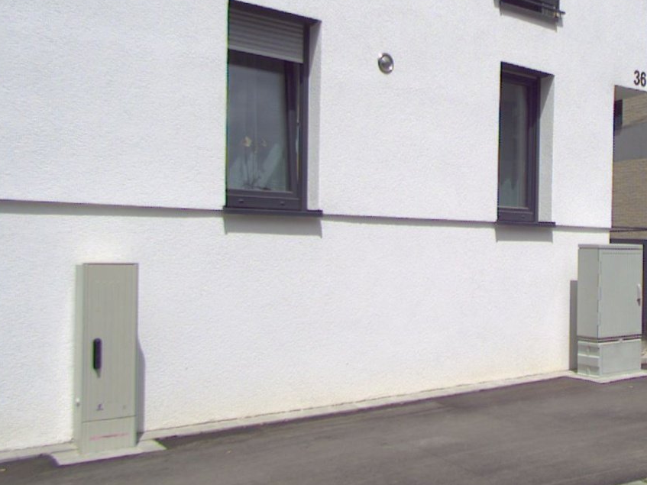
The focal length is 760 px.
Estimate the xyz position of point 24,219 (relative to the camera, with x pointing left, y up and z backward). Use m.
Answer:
(1.92, 0.14, -5.36)

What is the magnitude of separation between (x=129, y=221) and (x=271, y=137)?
4.92 feet

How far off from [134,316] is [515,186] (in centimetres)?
444

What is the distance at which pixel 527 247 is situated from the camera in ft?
25.4

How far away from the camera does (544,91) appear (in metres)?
8.03

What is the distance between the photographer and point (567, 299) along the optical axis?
26.5ft

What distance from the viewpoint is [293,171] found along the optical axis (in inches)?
255

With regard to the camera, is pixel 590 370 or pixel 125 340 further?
pixel 590 370

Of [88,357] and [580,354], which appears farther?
[580,354]

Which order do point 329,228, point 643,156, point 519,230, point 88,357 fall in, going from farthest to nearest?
point 643,156
point 519,230
point 329,228
point 88,357

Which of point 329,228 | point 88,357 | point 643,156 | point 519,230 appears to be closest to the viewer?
point 88,357

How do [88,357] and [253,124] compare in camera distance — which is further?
[253,124]

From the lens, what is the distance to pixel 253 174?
21.6 feet

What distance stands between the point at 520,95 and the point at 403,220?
2.43 metres

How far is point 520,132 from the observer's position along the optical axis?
822 cm

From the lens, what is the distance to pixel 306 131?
257 inches

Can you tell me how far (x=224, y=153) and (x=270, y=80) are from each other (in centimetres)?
103

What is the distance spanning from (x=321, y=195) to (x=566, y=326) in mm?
3385

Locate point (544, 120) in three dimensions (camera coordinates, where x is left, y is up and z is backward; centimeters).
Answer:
(-241, 129, -803)

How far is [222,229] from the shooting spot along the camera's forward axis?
6.06 meters

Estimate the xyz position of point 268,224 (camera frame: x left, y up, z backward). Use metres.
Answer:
(0.42, 0.14, -6.24)

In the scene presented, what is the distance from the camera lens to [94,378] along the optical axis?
17.3 feet

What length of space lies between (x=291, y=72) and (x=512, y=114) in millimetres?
2790
